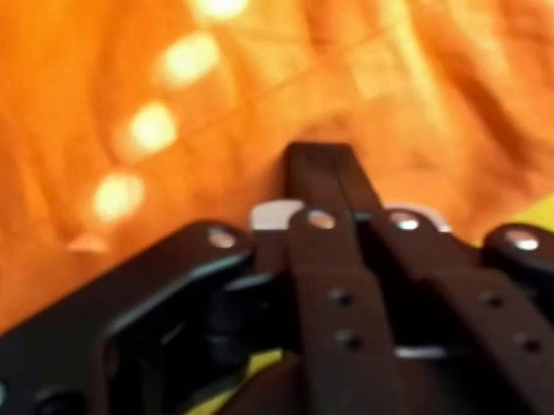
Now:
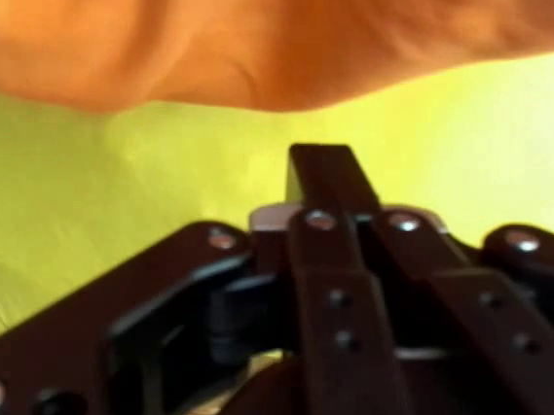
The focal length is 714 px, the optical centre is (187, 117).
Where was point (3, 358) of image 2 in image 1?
on the gripper
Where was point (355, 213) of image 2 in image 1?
on the gripper
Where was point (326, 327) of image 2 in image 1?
on the gripper
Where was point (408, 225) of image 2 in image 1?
on the gripper
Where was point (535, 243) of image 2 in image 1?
on the gripper
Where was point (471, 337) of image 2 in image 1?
on the gripper
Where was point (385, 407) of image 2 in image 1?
on the gripper
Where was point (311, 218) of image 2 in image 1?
on the gripper
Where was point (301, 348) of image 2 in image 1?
on the gripper
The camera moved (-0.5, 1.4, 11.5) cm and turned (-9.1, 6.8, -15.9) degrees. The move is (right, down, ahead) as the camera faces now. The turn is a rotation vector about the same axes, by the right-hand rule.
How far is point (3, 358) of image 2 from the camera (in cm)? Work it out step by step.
Same point in image 1: it moves with the camera, so can't triangulate
Depth ≈ 9.2 cm
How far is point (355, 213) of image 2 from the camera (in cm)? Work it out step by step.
Same point in image 1: it moves with the camera, so can't triangulate
Depth ≈ 13.5 cm
